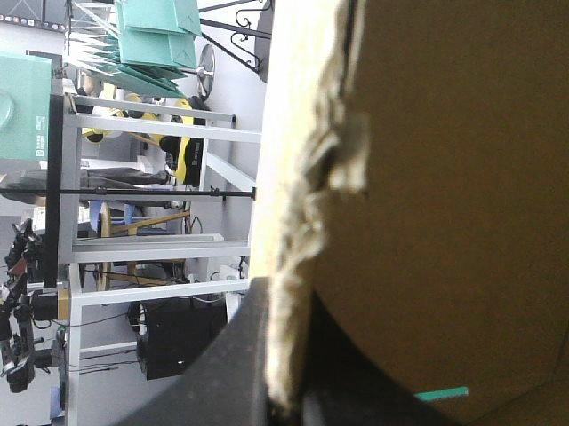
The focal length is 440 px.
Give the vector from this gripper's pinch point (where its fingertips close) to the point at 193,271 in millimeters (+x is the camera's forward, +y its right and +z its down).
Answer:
(3065, -634, 549)

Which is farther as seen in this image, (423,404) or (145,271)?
(145,271)

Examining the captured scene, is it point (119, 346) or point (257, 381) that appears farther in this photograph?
point (119, 346)

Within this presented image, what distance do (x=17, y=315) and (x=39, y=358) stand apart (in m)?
0.473

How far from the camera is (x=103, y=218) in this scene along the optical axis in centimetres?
331.8

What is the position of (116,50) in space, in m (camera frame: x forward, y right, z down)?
(1.928, -0.713, -0.616)

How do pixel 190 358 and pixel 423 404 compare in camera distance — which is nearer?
pixel 423 404

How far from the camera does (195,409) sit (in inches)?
2.40

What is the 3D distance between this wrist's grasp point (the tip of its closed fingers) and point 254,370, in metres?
0.048

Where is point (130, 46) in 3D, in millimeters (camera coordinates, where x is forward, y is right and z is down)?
(1791, -609, -587)

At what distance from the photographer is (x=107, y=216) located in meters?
3.327

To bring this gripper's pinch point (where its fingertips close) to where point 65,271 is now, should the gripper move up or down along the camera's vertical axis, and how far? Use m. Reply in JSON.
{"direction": "down", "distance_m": 0.313}

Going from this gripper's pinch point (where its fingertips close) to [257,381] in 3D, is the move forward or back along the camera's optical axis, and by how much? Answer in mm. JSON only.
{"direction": "back", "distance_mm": 50}

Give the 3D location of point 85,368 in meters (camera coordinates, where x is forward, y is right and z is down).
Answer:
(2.552, -1.120, 1.024)

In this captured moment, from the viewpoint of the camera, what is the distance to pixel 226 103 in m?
3.107

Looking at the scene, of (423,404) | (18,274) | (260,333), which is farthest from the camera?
(18,274)

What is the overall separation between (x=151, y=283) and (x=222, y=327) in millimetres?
1050

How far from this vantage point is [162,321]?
214.9 centimetres

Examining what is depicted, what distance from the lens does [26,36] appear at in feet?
14.868

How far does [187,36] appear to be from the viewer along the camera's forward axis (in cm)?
193.9

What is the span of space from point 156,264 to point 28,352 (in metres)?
1.638

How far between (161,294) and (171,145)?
5.760ft

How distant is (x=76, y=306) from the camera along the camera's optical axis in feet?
5.941

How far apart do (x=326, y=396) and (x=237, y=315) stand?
3.3cm

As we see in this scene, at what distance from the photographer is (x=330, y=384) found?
0.069 meters

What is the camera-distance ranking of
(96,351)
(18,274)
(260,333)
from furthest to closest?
1. (96,351)
2. (18,274)
3. (260,333)

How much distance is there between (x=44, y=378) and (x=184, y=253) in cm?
116.7
